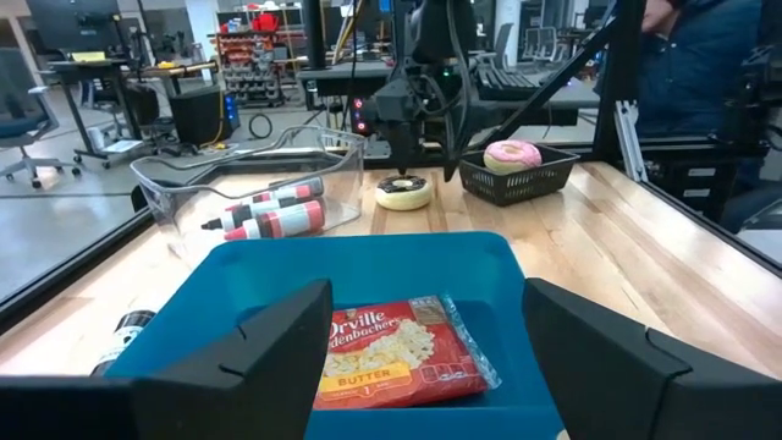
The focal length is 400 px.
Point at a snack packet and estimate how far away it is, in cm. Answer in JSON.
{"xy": [406, 359], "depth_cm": 28.0}
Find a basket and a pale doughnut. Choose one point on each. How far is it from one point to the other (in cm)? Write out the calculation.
Basket: pixel (506, 190), depth ≈ 54.8 cm
Pale doughnut: pixel (403, 191), depth ≈ 55.8 cm
Offset across the image ≈ 14.2 cm
Depth offset = 55.8 − 54.8 = 1.0 cm
Total distance = √(offset across the image² + depth offset²) = √(14.2² + 1.0²) = 14.2 cm
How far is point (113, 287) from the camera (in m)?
0.420
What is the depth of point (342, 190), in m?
0.515
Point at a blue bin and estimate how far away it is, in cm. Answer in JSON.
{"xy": [381, 268], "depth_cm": 35.6}
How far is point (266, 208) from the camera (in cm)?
46.7
